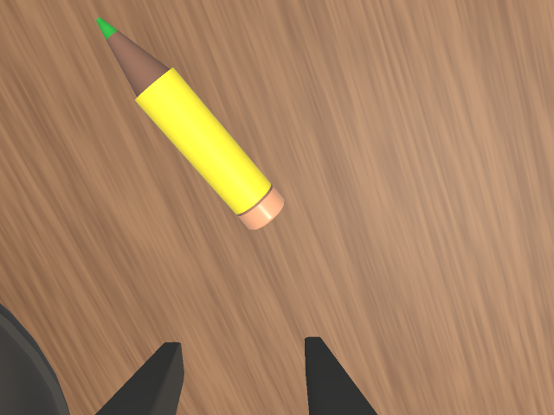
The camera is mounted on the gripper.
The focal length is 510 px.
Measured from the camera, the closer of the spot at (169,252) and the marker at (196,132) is the marker at (196,132).
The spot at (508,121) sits 19.4 centimeters from the camera.
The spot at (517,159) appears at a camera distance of 19.9 centimeters.
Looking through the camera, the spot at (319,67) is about 18.2 centimeters away.
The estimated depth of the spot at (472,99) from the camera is 19.0 centimeters.
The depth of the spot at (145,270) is 20.2 centimeters.
